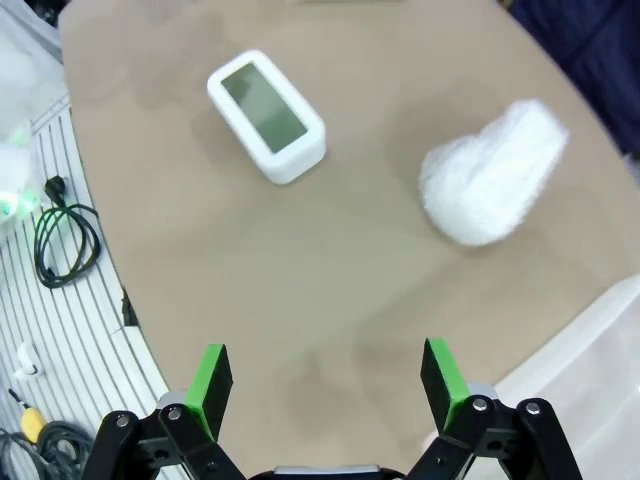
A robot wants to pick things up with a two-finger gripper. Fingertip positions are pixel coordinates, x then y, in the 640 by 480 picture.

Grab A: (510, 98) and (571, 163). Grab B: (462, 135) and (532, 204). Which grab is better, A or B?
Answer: B

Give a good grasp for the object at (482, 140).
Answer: [[461, 135], [535, 199]]

